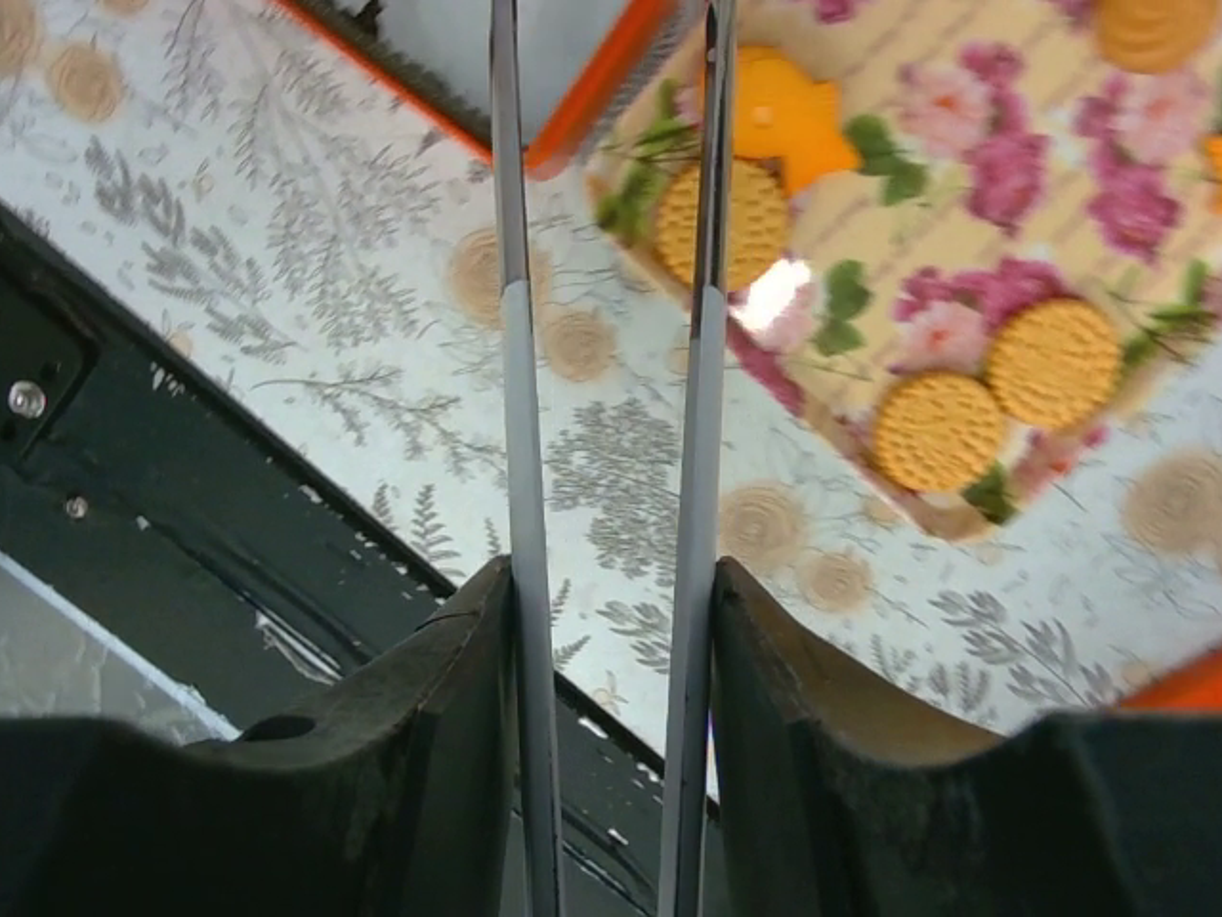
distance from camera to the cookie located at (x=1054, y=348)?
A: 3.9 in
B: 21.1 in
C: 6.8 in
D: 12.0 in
D
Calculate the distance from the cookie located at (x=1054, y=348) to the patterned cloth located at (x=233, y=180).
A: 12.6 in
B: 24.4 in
A
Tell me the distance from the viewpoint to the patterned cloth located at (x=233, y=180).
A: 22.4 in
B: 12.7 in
B
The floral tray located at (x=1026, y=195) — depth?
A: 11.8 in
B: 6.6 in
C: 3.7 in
A
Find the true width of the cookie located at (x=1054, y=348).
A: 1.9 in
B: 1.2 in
A
